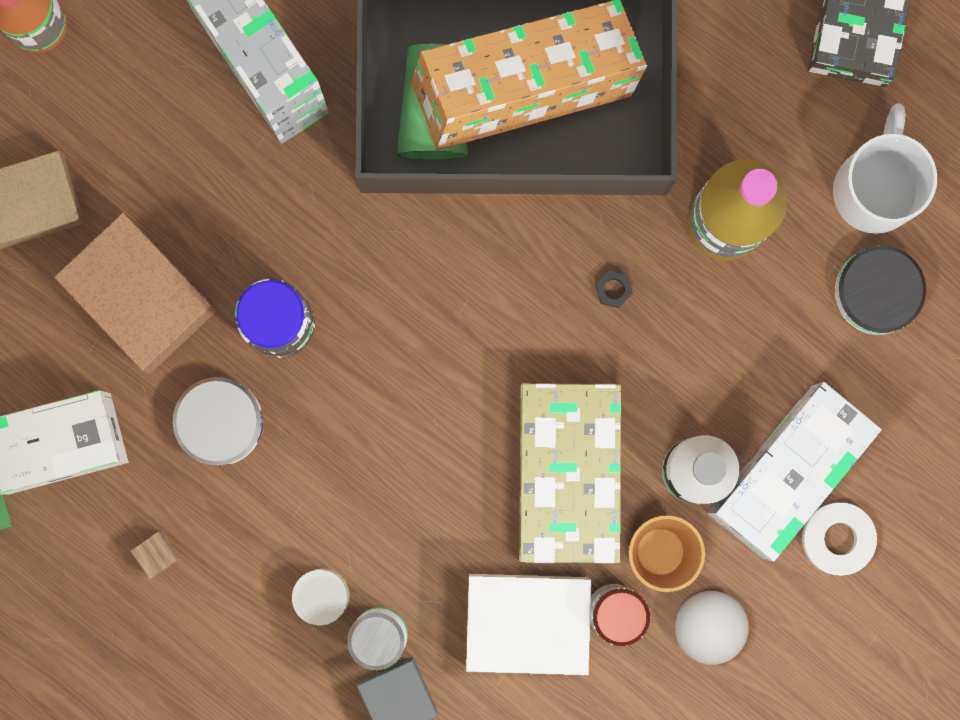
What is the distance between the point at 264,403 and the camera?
8.388ft

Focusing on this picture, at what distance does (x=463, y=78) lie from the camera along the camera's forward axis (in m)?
2.447

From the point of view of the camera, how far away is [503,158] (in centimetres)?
256.7

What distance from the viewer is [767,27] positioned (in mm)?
2578

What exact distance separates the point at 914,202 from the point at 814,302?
138mm

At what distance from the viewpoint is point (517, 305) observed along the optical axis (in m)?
2.563

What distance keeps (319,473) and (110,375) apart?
226 millimetres

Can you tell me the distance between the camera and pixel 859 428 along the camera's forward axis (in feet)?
8.079

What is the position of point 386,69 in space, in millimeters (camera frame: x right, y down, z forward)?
(-92, -285, 2571)

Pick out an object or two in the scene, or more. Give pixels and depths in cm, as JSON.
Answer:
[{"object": "can", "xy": [880, 290], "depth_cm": 253.0}, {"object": "bottle", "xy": [700, 470], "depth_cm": 239.0}]

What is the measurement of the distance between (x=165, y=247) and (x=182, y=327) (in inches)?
4.30

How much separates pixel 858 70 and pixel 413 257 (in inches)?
18.38

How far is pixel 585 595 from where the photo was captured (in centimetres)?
246.5

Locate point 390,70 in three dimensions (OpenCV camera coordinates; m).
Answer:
(-0.088, -0.284, 2.571)

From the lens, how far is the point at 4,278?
2562 millimetres
